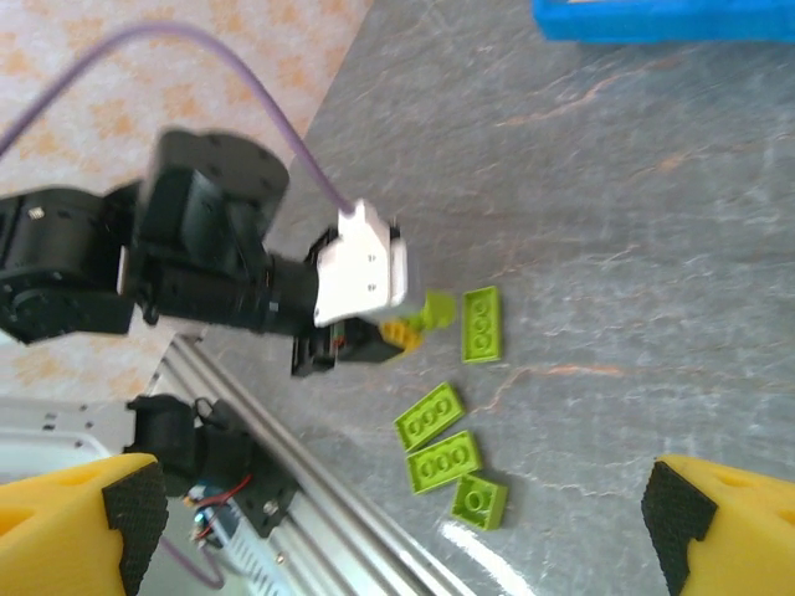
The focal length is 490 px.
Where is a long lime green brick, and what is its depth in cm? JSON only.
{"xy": [451, 458], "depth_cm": 39.0}
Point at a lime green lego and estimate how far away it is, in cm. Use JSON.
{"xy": [481, 325], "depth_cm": 41.9}
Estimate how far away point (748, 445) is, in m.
0.28
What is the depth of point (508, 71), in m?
0.52
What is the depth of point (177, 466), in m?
0.46
